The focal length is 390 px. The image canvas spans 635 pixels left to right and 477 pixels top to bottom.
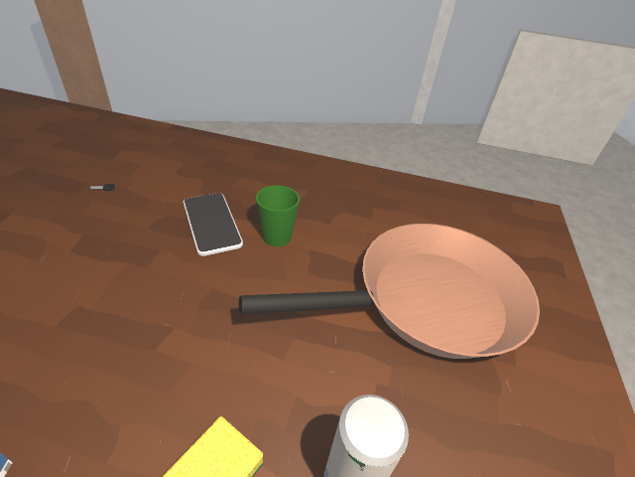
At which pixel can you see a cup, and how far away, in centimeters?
(277,220), 57.9 centimeters

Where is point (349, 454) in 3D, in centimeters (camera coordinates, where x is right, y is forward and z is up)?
(2.4, 28.6, -15.7)

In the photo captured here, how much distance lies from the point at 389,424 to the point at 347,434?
3.3cm

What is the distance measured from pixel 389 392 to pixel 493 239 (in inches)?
14.36

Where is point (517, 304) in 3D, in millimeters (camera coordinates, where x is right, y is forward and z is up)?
(280, 550, -93)

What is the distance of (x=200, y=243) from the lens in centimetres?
60.4

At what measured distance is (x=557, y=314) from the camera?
57.1 cm

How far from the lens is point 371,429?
0.963 ft

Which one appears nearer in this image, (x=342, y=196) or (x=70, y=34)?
(x=342, y=196)

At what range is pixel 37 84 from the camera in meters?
2.313

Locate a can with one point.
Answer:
(367, 439)

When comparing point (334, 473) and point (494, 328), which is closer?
point (334, 473)

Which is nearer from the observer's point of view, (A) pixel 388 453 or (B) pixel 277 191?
(A) pixel 388 453

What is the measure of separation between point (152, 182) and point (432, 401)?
0.593m

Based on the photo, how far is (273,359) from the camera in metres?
0.478

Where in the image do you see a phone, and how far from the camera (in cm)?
[211,225], 63.9 cm

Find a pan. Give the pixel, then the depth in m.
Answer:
(433, 292), 0.576 m

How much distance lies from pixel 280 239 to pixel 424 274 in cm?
22.9

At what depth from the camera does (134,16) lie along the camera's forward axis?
2158mm

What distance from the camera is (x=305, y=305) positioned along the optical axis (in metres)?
0.473

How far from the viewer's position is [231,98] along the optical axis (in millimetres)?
2544
